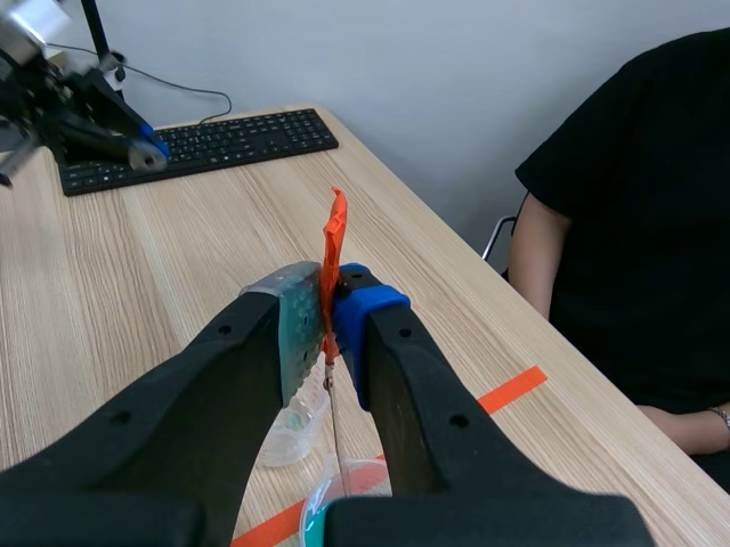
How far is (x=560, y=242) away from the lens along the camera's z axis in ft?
2.340

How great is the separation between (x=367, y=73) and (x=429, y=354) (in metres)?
0.837

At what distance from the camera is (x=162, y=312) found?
19.69 inches

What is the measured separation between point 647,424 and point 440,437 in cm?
52.2

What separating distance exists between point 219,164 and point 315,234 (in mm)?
209

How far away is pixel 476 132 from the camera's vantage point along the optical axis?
34.26 inches

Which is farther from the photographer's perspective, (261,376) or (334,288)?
(334,288)

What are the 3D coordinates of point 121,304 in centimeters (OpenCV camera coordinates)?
(-28.2, 3.8, 50.0)

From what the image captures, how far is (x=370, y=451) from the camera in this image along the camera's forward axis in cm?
42.1

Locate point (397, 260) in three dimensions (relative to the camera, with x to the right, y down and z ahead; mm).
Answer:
(35, -14, 606)

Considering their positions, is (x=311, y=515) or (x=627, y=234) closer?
(x=311, y=515)

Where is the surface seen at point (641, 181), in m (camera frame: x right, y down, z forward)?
(0.357, -0.118, 0.583)

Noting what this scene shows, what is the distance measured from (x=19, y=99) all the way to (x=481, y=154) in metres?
0.750

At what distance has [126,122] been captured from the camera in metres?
0.389

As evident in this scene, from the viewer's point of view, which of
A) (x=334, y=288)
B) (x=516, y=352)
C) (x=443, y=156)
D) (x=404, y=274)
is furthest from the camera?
(x=443, y=156)

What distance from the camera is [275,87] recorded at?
0.871 meters

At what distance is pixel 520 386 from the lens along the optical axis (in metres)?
0.489

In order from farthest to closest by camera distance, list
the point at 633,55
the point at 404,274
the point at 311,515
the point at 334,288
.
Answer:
the point at 633,55
the point at 404,274
the point at 311,515
the point at 334,288

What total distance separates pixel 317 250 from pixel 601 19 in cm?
58.5

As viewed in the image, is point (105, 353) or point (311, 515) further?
point (105, 353)

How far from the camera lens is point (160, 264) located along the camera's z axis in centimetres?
54.9

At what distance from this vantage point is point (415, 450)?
0.224 ft

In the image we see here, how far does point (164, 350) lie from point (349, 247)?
0.264m
